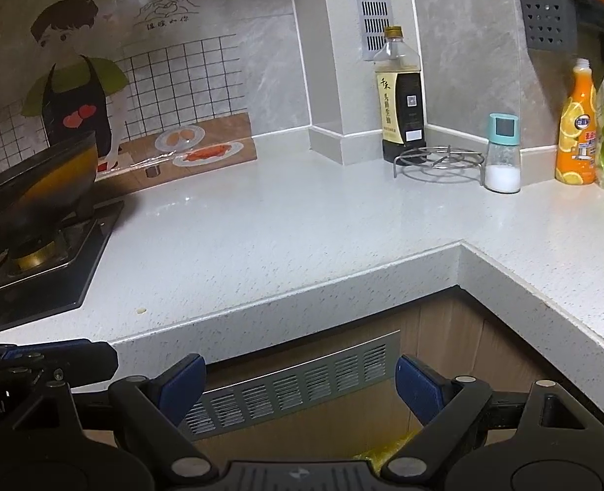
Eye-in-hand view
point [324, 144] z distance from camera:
79 cm
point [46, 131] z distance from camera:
68 cm
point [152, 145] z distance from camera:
78 cm
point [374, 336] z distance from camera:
42 cm
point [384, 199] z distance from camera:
53 cm
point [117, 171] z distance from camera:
78 cm
